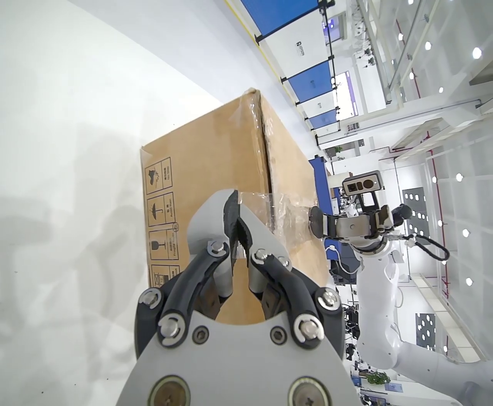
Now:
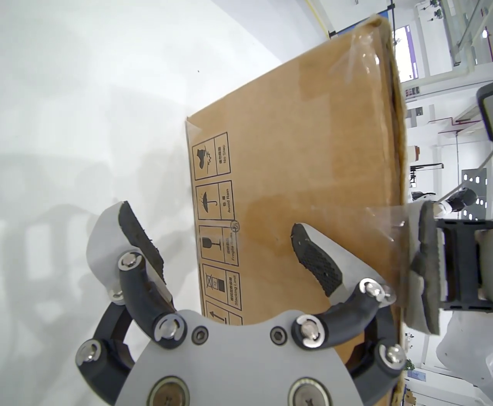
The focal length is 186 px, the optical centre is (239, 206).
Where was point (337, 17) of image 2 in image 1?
[287, 65]
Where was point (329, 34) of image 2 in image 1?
[281, 80]
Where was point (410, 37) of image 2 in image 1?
[350, 80]
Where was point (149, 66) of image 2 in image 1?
[123, 105]
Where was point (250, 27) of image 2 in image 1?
[213, 73]
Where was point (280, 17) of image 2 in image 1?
[239, 64]
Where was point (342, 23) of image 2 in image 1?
[291, 70]
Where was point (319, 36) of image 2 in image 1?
[273, 81]
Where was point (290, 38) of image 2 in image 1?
[248, 83]
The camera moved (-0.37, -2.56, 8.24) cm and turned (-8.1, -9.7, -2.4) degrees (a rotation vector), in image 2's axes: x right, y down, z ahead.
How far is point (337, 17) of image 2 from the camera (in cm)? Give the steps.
In image 1: (287, 65)
Lens distortion: too large to triangulate
Depth ≈ 294.9 cm
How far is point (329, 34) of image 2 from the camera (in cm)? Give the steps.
In image 1: (281, 80)
Lens distortion: too large to triangulate
Depth ≈ 335.1 cm
